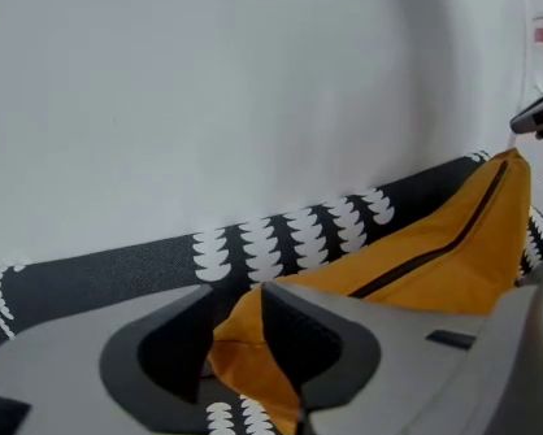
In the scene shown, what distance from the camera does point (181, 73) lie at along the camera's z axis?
0.141 metres

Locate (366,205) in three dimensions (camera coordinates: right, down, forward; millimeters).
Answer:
(146, -15, 298)

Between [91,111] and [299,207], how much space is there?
285mm

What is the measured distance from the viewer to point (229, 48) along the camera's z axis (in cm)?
14.3

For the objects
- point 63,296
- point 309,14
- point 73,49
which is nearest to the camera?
point 73,49

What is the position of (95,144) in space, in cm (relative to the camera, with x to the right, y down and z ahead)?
(-18.3, -7.4, 14.4)

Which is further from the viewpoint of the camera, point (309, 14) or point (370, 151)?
point (370, 151)

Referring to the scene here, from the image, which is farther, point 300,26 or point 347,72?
point 347,72

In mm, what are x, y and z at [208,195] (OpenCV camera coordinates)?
(-76, -26, 229)

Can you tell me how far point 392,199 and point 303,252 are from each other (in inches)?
6.96

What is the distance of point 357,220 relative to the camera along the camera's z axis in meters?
0.288

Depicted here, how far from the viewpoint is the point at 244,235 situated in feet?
0.837

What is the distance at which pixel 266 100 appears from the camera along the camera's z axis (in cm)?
18.6

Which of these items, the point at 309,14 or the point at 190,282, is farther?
the point at 190,282

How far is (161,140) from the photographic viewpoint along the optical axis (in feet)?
0.562

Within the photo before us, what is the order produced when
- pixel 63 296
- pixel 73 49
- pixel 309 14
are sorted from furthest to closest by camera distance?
pixel 63 296 → pixel 309 14 → pixel 73 49

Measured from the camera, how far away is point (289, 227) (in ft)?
0.882

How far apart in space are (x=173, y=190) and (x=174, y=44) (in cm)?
15.8

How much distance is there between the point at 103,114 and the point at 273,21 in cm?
19.9

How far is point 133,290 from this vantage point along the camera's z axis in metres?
0.214

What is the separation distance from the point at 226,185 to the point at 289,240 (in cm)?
10.9

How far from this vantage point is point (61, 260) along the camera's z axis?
0.198m

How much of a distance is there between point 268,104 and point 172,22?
12.7cm
